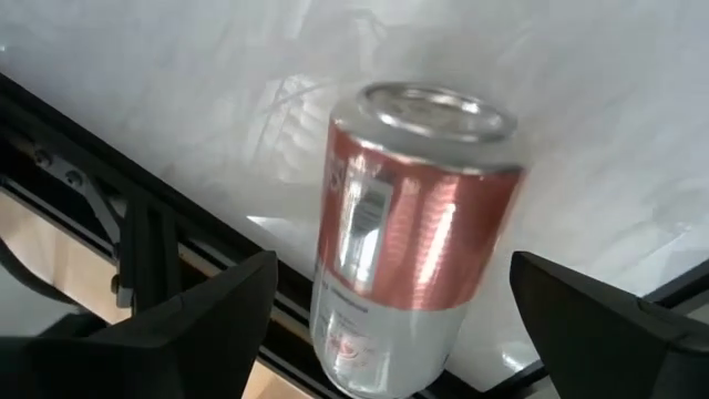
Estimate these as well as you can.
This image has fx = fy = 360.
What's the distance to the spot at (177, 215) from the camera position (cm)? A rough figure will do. 21 cm.
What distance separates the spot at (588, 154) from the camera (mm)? 140 mm.
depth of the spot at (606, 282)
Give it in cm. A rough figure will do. 16 cm.
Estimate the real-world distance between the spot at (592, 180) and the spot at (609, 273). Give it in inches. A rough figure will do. 2 in.
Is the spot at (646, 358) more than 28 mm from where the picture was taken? Yes.
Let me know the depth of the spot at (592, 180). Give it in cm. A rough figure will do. 14 cm.
